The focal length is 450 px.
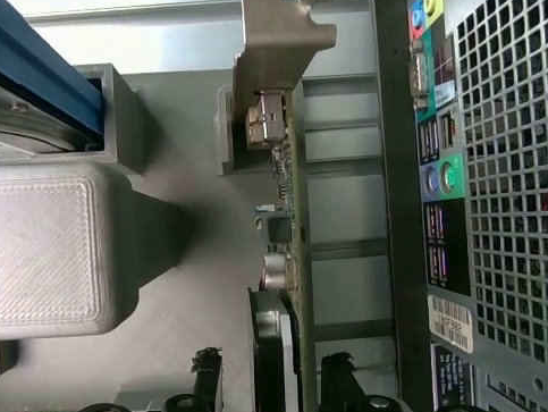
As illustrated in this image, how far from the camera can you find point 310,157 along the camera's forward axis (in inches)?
8.63

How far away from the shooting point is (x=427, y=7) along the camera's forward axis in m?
0.19

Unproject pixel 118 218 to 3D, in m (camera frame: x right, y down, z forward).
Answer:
(-0.026, 0.002, 0.074)

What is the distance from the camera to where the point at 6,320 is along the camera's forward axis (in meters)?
0.07

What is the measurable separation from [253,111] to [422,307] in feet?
0.39

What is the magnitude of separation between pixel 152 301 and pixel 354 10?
0.17m

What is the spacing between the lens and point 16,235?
0.07 m

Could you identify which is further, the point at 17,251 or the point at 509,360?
the point at 509,360

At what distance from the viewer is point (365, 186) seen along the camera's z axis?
0.22 meters

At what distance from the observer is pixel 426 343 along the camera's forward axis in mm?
203

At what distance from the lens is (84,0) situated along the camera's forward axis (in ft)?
0.70

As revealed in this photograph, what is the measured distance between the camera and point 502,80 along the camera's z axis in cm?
14.3

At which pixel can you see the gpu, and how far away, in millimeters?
(274, 337), 135 millimeters

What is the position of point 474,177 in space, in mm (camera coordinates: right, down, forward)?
(70, -10, 161)

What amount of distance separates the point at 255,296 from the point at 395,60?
12.3 cm

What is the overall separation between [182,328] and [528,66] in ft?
0.55

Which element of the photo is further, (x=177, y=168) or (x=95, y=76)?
(x=177, y=168)
